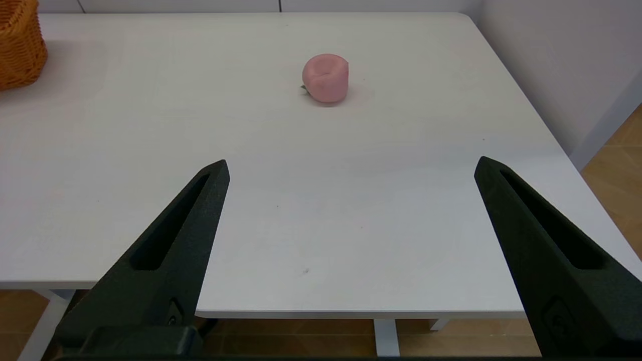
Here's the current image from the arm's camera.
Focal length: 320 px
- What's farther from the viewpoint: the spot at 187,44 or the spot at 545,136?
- the spot at 187,44
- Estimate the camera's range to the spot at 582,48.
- I'd estimate 0.373 meters.
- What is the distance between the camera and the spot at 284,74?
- Depth: 0.483 meters.
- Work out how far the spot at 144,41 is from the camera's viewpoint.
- The depth is 0.563 meters.
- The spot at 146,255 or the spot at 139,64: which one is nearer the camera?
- The spot at 146,255 is closer.
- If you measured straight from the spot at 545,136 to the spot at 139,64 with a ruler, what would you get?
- Looks like 0.586 meters.
